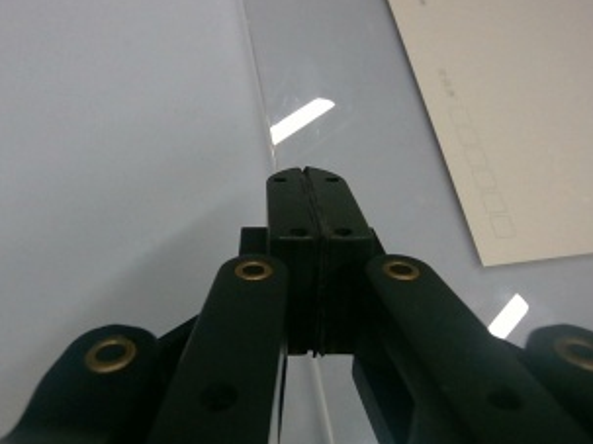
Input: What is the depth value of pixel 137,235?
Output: Depth: 0.135 m.
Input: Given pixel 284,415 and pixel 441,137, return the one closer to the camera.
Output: The nearer one is pixel 284,415.
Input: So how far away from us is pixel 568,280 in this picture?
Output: I'd say 0.160 m.
